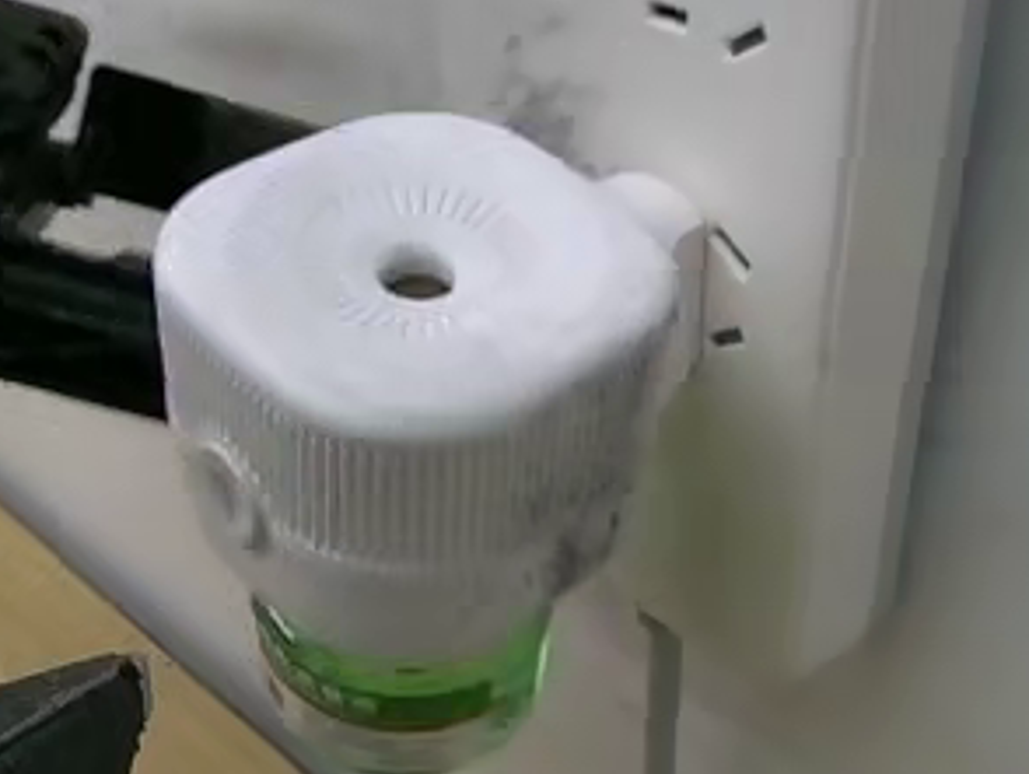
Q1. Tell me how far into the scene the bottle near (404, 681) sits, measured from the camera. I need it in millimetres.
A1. It's about 174 mm away.

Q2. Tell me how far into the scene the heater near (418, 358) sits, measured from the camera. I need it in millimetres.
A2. It's about 141 mm away.

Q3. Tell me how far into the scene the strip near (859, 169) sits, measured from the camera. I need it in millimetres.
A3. It's about 168 mm away.

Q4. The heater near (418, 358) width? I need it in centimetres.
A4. 5.9 cm wide.

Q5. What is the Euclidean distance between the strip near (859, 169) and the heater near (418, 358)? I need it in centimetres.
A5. About 6.5 cm.

